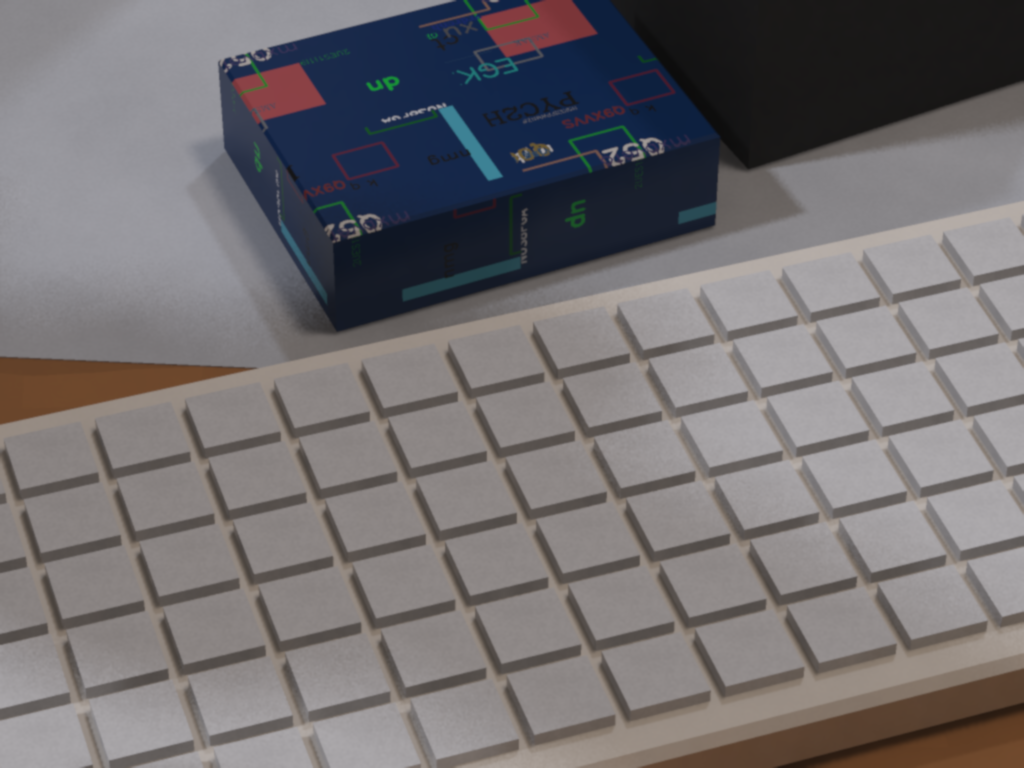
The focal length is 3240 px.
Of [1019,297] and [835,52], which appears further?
[835,52]

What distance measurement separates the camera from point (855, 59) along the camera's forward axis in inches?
29.37

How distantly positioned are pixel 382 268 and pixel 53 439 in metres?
0.09

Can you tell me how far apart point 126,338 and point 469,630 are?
0.13 metres

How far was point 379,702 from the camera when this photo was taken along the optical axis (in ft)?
1.99

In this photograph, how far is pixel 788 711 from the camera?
23.90 inches

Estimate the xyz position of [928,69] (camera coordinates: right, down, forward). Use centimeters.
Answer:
(9.8, -7.4, 76.0)

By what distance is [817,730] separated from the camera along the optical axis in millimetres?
610

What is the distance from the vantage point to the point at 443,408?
666mm

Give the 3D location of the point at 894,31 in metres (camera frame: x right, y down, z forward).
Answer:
(0.088, -0.081, 0.746)

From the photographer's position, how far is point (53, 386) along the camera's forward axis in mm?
697

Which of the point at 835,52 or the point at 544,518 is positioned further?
the point at 835,52

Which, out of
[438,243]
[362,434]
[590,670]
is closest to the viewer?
[590,670]

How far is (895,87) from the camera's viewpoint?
758mm

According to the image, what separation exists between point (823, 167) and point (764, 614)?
0.16 meters

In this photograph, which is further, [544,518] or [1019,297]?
[1019,297]

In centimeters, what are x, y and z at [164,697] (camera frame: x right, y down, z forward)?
(-6.5, 5.9, 60.5)

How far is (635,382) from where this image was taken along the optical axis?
0.67 m

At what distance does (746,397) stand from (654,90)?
93 millimetres

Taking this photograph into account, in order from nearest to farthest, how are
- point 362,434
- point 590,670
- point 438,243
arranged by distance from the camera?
point 590,670
point 362,434
point 438,243

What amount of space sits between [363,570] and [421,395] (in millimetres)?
52

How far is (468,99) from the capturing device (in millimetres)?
728

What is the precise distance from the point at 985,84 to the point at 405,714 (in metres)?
0.25
